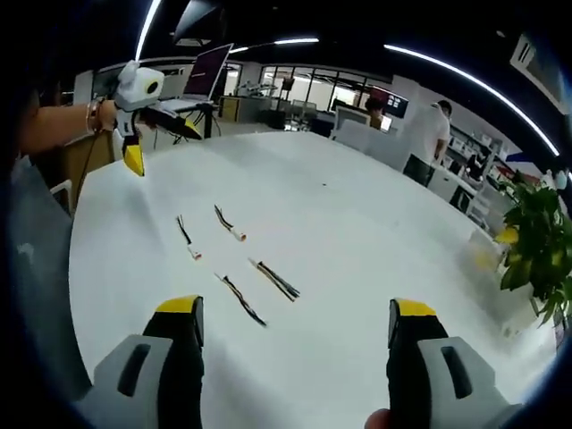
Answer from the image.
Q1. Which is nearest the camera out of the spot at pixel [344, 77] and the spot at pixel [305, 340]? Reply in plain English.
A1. The nearer to the camera, of the spot at pixel [344, 77] and the spot at pixel [305, 340], is the spot at pixel [305, 340].

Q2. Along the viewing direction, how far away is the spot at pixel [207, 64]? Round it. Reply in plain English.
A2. The z-distance from the camera to the spot at pixel [207, 64] is 52 centimetres.

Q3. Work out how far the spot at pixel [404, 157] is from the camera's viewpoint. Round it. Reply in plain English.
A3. The depth of the spot at pixel [404, 157] is 86 centimetres.

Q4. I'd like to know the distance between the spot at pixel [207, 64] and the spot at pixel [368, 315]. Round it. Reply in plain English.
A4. Measured in 3D, the distance from the spot at pixel [207, 64] to the spot at pixel [368, 315] is 92 centimetres.

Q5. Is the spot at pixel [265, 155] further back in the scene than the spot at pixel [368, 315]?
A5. yes

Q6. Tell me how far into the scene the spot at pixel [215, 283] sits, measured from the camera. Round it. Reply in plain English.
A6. The depth of the spot at pixel [215, 283] is 20 centimetres.

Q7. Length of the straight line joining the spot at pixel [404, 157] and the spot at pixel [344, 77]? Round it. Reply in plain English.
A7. As the crow flies, the spot at pixel [404, 157] to the spot at pixel [344, 77] is 505 centimetres.

